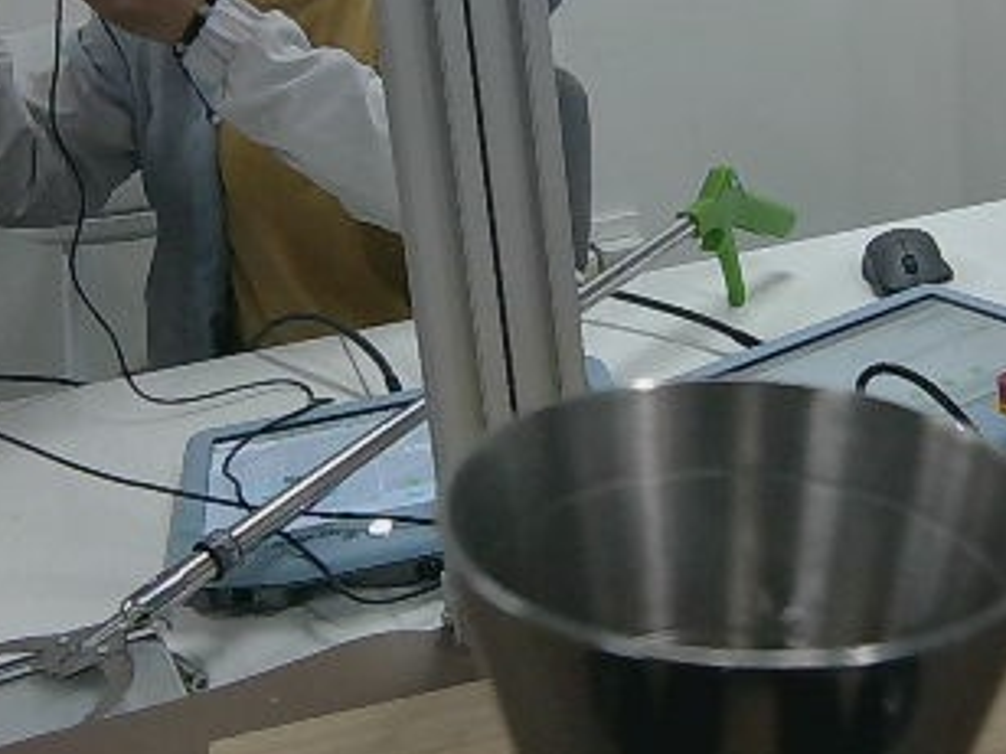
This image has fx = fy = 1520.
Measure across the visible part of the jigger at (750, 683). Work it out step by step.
True span ≈ 4.3 cm
Opposite edges: (494, 683), (997, 683)
Apparent span = 997 - 494 = 503 px
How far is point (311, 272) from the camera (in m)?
1.37
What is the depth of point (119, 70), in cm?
138.1
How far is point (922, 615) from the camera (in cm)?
15.2
